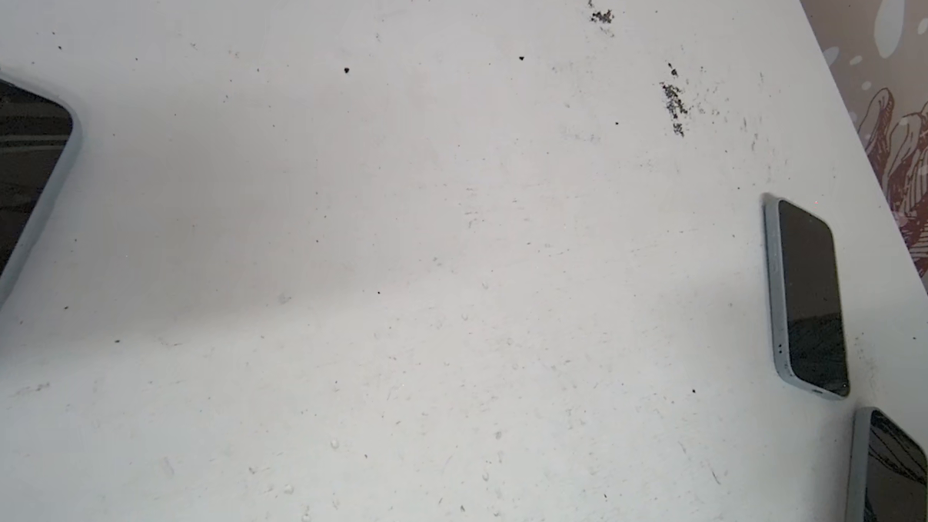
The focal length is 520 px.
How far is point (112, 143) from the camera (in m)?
0.245
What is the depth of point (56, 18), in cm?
25.1
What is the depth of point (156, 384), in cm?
22.5
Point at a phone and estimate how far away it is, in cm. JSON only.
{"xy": [809, 346], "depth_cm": 40.4}
